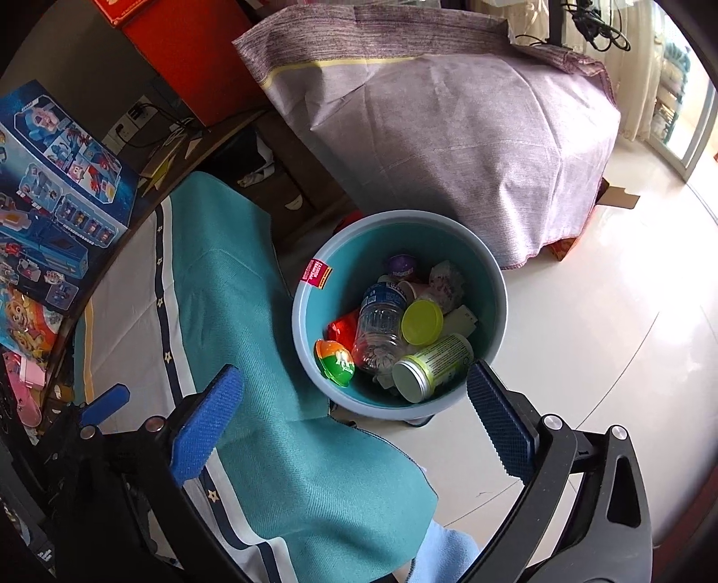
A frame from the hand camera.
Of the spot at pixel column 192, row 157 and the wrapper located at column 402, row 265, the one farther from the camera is the spot at pixel column 192, row 157.
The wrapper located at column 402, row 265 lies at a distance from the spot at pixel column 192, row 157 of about 459mm.
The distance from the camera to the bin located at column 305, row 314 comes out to 317mm.
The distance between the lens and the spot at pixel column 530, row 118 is 252mm.
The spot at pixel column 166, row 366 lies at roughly 279mm from the camera.
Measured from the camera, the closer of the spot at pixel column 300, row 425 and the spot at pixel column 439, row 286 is the spot at pixel column 300, row 425.
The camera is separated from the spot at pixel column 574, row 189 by 309mm.
